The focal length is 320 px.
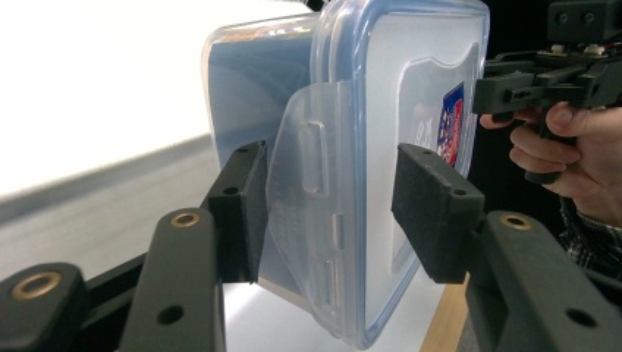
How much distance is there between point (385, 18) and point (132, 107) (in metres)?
0.400

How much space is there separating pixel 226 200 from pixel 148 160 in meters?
0.331

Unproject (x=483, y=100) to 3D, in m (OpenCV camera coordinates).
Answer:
(0.117, -0.050, 0.212)

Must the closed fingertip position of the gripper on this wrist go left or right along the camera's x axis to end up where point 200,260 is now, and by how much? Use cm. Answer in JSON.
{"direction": "left", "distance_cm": 3.2}

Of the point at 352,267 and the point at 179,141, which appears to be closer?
the point at 352,267

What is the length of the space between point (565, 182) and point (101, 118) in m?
0.493

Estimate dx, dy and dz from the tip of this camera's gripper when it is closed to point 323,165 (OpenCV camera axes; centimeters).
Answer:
(-0.6, -1.0, 0.1)

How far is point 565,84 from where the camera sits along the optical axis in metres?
0.209

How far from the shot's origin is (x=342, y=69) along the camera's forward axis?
9.7cm

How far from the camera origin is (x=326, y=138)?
4.25 inches

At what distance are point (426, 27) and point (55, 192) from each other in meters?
0.343

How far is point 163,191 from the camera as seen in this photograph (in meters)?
0.350

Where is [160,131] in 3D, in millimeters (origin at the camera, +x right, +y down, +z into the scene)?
(-193, -57, 411)

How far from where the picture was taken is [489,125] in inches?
11.05

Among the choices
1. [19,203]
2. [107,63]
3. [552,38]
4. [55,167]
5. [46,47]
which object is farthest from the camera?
[107,63]

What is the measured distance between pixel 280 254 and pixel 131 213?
23.3 cm

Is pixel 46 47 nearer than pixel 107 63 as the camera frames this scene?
Yes

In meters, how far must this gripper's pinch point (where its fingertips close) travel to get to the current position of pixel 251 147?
0.035

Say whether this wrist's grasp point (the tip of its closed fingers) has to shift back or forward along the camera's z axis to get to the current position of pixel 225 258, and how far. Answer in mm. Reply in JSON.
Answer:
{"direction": "back", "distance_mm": 28}

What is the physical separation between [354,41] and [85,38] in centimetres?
44.4

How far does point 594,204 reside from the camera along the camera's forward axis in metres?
0.280

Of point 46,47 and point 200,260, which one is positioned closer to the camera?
point 200,260

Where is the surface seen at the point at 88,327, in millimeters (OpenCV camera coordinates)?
(-42, 29, 60)

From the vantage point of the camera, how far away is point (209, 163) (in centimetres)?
40.4

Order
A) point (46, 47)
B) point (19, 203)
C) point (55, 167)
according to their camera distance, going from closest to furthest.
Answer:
1. point (19, 203)
2. point (55, 167)
3. point (46, 47)

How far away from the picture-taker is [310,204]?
0.126 metres

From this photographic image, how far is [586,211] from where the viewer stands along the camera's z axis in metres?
0.290
